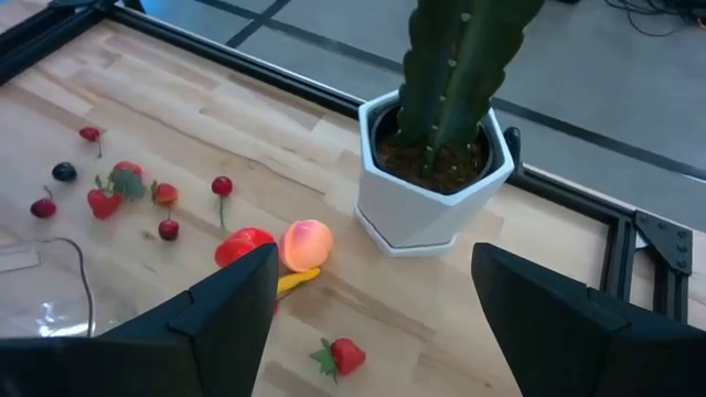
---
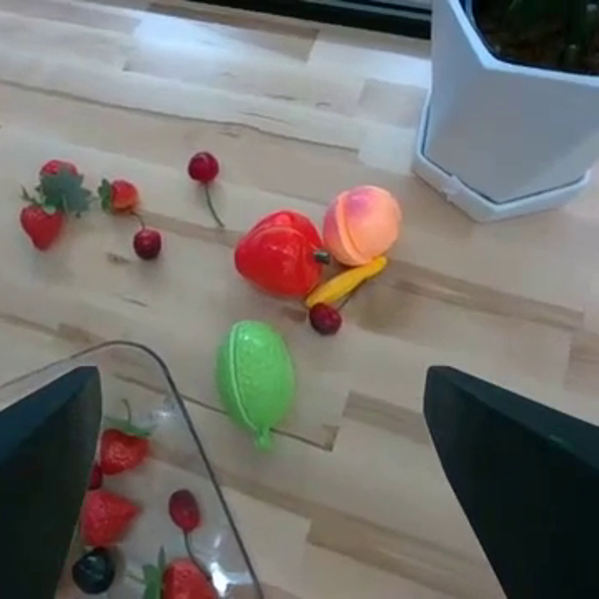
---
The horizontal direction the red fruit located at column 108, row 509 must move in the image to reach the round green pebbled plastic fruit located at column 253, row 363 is right.
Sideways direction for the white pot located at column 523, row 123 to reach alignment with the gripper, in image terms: left.
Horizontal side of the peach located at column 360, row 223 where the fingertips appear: left
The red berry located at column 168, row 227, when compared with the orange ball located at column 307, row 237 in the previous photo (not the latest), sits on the left.
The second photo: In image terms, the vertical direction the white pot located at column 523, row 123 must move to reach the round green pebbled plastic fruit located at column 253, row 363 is down.
